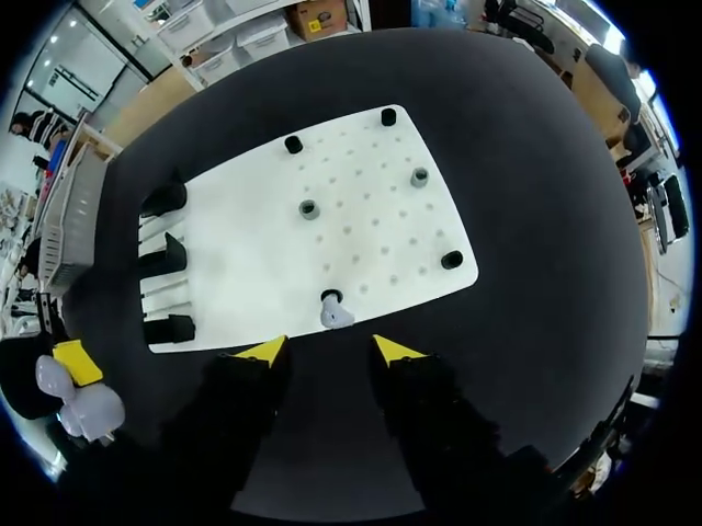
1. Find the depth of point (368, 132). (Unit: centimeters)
16.4 centimeters
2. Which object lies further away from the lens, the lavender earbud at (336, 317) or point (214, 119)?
Point (214, 119)
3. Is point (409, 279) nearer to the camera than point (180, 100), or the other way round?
Point (409, 279)
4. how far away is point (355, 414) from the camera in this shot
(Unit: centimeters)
13.6 centimeters
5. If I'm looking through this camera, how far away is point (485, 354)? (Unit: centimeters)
12.9 centimeters
